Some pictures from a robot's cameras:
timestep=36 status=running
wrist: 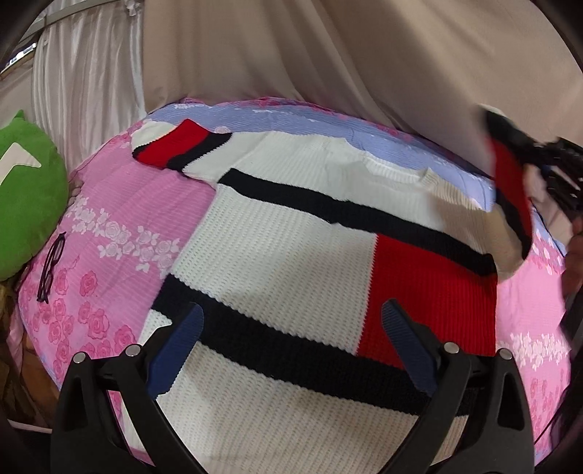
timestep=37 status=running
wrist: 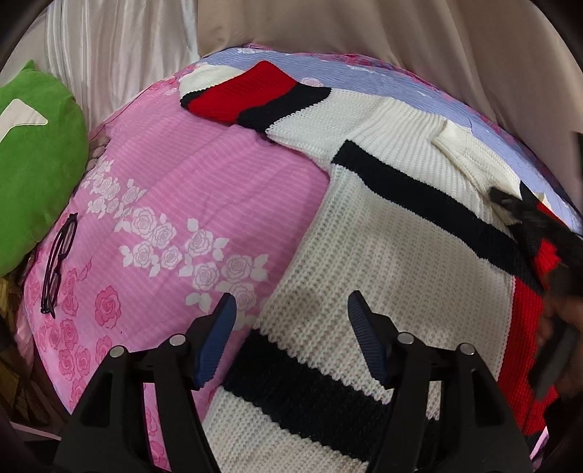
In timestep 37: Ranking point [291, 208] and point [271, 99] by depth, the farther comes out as point [271, 99].
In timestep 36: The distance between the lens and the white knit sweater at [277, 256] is 0.255 meters.
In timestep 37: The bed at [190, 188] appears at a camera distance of 0.192 meters.
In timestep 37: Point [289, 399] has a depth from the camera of 0.114 meters.
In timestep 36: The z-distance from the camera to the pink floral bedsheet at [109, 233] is 0.251 meters.
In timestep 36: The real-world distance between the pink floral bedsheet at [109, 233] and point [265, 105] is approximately 0.543 meters.
